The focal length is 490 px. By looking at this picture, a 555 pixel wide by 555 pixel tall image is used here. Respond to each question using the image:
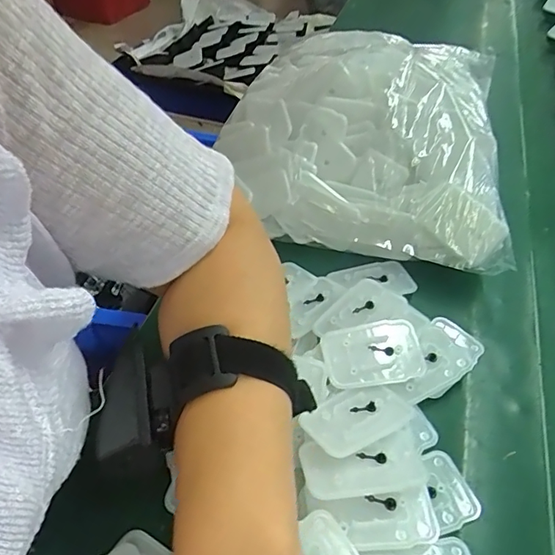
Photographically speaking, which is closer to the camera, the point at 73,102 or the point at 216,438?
the point at 73,102

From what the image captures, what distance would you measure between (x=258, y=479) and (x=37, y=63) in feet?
0.624

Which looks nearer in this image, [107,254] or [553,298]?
[107,254]

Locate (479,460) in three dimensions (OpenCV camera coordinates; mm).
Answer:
(126, 114, 308)

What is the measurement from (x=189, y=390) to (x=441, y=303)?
0.259 meters

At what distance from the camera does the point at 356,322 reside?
1.181ft

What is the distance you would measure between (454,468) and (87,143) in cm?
27.4

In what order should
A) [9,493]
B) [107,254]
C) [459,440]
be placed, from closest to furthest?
[9,493], [107,254], [459,440]

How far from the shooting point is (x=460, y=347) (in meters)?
0.357

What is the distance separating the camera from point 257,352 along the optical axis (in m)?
0.249

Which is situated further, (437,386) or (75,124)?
(437,386)

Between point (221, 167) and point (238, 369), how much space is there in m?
0.116

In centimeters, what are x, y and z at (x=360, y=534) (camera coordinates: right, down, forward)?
(4.4, 13.7, 26.2)

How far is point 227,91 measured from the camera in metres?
0.953

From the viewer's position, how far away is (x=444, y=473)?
30.1 cm

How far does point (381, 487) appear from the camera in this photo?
0.276 meters

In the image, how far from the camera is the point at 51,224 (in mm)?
220

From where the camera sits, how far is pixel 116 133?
0.724 ft

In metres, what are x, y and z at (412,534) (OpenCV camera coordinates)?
(0.072, 0.138, 0.264)

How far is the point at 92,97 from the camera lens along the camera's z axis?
0.211 m

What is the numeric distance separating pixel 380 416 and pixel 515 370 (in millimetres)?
114

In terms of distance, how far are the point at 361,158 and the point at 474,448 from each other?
9.78 inches

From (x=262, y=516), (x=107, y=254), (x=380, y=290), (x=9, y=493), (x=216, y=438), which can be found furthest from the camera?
(x=380, y=290)
